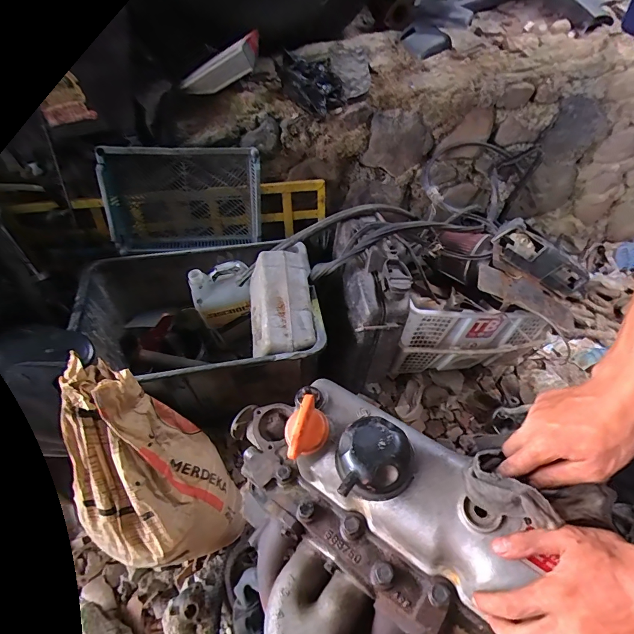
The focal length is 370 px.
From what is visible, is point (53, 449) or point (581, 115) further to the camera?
point (581, 115)

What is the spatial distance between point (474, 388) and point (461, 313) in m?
0.387

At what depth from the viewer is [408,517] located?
15.05 inches

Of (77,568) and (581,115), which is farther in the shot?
(581,115)

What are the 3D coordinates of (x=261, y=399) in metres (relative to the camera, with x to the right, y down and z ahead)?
(-0.150, 0.221, 1.008)

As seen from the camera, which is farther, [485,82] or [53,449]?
[485,82]

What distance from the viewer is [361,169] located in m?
1.116

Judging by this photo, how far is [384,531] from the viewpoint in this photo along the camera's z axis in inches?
16.82

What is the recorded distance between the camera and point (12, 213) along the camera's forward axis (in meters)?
0.914

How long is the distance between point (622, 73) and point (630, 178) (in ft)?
1.207

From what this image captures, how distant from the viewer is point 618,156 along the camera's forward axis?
120.3 cm

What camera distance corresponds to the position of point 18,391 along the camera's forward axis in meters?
0.705

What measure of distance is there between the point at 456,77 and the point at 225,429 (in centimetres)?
117.2

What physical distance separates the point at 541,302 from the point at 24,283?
1320 mm

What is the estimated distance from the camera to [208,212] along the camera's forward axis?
1.037 metres

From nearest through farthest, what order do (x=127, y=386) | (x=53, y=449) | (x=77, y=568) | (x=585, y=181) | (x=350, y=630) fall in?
(x=350, y=630)
(x=127, y=386)
(x=53, y=449)
(x=77, y=568)
(x=585, y=181)

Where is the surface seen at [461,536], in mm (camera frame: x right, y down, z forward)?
(139, 213, 362)

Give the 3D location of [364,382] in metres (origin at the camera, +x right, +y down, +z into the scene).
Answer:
(0.129, 0.177, 1.013)

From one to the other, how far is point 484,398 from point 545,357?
26.7 cm

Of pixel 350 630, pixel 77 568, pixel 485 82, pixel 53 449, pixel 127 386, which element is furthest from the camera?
pixel 485 82

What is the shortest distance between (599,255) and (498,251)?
30.31 inches

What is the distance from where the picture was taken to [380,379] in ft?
3.427

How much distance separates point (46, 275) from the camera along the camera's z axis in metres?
0.968
